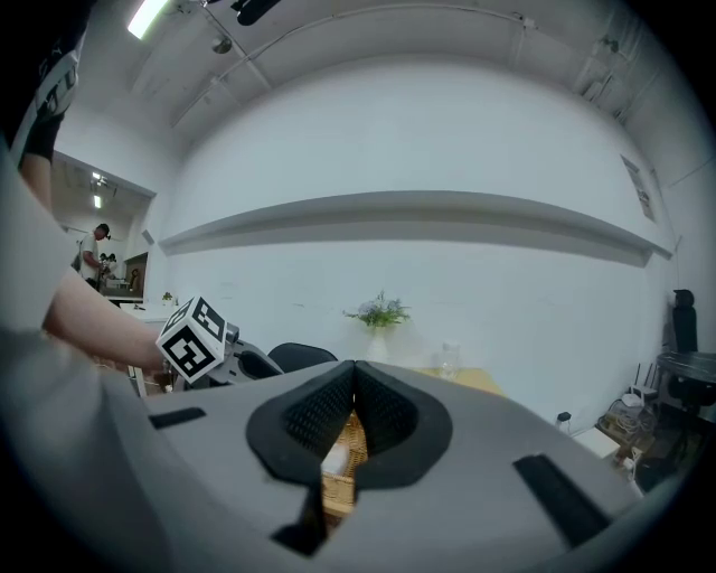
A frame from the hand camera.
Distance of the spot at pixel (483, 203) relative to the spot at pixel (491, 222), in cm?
approx. 12.8 cm

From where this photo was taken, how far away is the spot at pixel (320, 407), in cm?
approx. 7.2 cm

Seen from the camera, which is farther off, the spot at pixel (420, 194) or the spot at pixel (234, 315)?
the spot at pixel (234, 315)

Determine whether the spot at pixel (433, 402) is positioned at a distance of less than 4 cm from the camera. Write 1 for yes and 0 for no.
0

